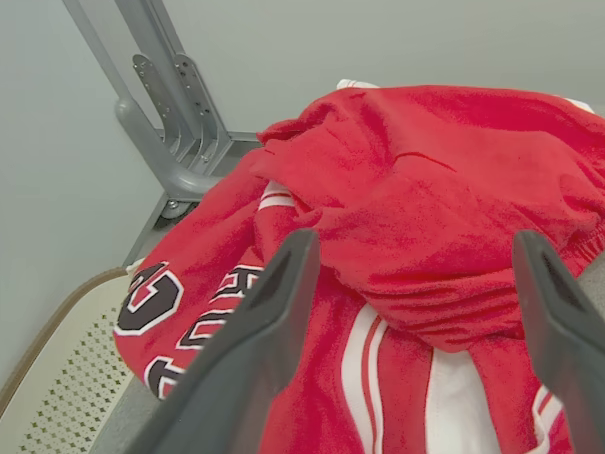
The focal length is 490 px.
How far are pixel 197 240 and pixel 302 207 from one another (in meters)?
0.070

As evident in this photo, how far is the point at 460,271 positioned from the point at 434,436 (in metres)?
0.071

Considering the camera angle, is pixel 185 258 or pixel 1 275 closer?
pixel 185 258

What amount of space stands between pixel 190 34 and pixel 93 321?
40.8 centimetres

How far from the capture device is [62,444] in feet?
1.828

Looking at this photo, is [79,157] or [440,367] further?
[79,157]

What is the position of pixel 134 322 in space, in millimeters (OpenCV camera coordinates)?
(-80, 47, 260)

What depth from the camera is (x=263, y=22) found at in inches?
26.77

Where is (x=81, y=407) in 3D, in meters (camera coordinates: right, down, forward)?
(-0.236, 0.196, 0.582)

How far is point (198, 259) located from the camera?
0.284 metres

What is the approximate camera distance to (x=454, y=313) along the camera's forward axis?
0.668 feet

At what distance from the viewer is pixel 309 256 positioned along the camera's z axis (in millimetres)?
104

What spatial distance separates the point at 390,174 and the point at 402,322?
0.067m

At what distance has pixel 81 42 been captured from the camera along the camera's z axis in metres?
0.633

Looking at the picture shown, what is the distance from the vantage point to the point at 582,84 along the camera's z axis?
0.611m

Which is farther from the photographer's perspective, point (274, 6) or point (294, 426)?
point (274, 6)

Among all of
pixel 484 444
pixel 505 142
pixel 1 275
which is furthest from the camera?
pixel 1 275

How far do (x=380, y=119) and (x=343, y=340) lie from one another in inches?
4.50

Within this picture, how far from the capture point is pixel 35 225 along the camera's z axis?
581 millimetres

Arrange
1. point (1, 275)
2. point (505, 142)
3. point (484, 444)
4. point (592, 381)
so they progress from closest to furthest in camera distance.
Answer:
1. point (592, 381)
2. point (484, 444)
3. point (505, 142)
4. point (1, 275)

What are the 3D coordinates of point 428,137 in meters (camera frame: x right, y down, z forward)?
(0.065, -0.046, 0.242)

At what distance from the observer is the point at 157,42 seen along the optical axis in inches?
28.85

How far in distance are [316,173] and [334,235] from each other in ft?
0.148
